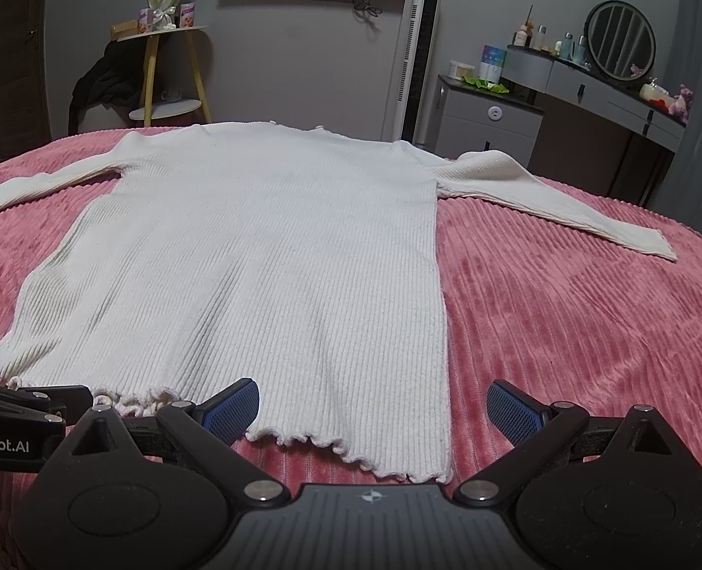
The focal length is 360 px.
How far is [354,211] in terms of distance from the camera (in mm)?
364

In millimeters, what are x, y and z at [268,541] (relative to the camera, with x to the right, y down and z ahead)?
(-13, 38, 44)

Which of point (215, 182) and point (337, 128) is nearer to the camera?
point (215, 182)

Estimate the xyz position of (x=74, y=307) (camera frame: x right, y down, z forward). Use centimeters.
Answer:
(-23.2, 1.7, 24.4)

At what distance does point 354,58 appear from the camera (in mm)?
1610

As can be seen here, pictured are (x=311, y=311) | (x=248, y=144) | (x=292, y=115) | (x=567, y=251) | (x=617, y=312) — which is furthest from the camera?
(x=292, y=115)

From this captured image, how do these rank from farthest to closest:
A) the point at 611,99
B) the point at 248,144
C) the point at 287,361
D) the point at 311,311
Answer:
the point at 611,99, the point at 248,144, the point at 311,311, the point at 287,361

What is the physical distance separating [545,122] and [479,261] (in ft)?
5.845

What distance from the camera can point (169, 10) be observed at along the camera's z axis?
1206 mm

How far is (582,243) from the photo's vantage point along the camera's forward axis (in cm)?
41.0

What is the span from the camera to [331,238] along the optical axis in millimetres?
325

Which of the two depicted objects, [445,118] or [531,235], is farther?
[445,118]

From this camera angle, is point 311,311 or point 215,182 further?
point 215,182

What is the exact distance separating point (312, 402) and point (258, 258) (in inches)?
5.64

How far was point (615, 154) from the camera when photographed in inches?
63.51

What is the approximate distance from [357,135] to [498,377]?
6.088 feet

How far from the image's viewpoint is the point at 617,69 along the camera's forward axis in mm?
1301

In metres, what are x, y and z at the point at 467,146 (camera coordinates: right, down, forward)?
(0.463, -0.560, 1.356)

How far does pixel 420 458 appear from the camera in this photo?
19.0 centimetres

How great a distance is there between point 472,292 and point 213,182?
31.2 centimetres

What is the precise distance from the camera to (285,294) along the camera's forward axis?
0.871ft

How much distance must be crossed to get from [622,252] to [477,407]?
37.5cm

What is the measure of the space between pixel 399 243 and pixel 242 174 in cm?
22.4
